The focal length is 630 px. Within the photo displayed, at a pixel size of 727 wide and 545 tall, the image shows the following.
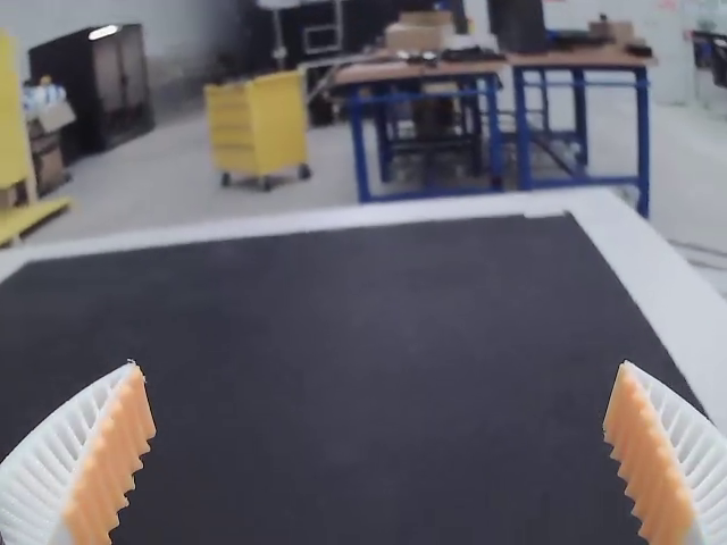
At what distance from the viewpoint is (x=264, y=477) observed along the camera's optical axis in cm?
44.4

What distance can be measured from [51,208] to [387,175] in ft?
8.453

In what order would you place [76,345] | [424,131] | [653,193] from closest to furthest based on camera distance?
1. [76,345]
2. [653,193]
3. [424,131]

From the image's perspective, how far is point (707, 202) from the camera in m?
3.120

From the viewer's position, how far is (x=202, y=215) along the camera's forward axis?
3.638 meters

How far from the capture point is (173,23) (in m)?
5.823

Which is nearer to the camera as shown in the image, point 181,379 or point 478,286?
point 181,379

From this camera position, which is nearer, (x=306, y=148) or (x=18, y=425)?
(x=18, y=425)

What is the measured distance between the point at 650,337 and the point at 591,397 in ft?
0.433

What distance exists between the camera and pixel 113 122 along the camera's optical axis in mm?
5660

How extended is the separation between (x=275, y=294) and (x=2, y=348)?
0.400 meters

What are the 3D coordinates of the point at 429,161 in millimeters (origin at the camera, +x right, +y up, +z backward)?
(356, 766, -3798)

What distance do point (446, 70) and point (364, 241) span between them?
5.813 ft

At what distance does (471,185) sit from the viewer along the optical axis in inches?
133.56

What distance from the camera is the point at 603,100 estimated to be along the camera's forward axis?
5316mm

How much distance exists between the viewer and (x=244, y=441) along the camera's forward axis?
0.492m

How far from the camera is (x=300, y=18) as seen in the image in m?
5.259

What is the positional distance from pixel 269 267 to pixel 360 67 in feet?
6.799

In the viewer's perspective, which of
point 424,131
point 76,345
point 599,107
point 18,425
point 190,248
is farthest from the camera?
point 599,107

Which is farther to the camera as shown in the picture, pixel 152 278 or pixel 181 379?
pixel 152 278

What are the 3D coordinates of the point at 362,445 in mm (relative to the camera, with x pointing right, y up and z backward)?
(-7, -124, -473)

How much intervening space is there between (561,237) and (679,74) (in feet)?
18.747

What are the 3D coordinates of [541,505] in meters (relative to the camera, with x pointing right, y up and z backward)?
(0.113, -0.147, -0.380)
